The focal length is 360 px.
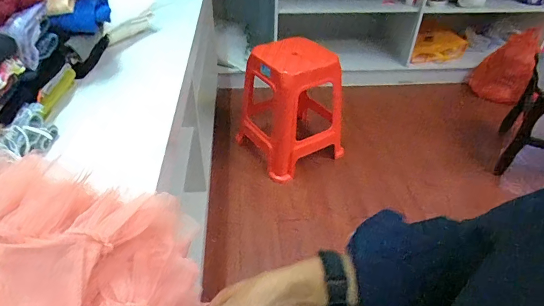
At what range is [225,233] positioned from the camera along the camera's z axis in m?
1.330

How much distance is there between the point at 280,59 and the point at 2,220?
130.9cm

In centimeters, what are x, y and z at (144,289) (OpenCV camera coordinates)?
(-14.1, 15.1, 39.6)

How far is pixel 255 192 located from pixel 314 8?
45.11 inches

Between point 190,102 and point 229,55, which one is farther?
point 229,55

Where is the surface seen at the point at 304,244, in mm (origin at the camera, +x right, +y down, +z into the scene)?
(128, 360, 1410)

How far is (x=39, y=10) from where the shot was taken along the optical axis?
0.640 metres

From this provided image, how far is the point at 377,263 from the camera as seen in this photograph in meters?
0.407

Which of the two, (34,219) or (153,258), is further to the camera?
(153,258)

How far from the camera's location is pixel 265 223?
1491mm

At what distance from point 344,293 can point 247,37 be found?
2271mm

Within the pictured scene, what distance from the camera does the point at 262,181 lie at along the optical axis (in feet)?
5.319

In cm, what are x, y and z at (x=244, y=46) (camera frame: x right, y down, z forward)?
(-18.1, -69.7, 234.4)

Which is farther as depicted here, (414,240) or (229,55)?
(229,55)

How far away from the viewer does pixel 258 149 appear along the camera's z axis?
5.420 ft

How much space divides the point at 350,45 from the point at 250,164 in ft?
4.106

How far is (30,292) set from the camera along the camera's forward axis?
0.335 m

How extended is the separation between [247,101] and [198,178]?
1.722ft

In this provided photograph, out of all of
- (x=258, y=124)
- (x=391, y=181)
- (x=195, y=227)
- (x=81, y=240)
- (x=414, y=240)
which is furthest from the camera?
(x=391, y=181)

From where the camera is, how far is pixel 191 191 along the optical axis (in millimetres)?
1294

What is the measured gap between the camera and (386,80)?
2.397 meters

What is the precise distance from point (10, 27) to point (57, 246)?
435 millimetres

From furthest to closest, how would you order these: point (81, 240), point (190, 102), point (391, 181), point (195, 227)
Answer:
1. point (391, 181)
2. point (190, 102)
3. point (195, 227)
4. point (81, 240)
